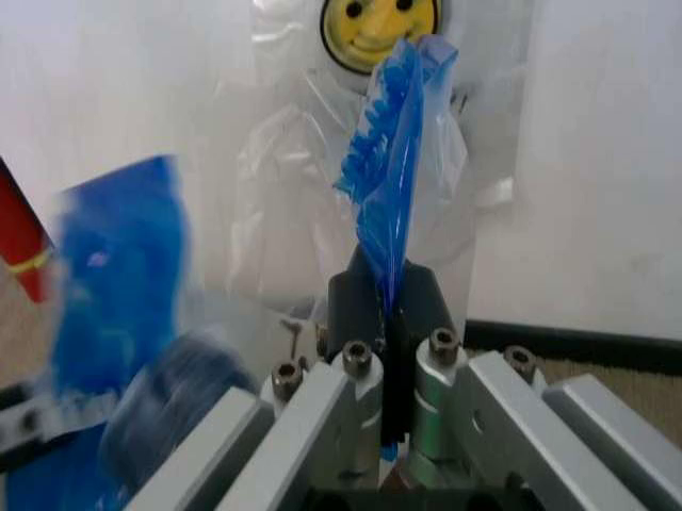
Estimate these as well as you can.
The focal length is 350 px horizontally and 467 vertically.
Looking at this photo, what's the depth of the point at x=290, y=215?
Roughly 53.2 cm from the viewpoint.

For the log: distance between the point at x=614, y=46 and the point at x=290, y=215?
41.5 cm

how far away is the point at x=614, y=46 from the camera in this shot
It's 34.5 cm away.

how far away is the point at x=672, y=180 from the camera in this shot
Roughly 38.5 cm from the viewpoint.

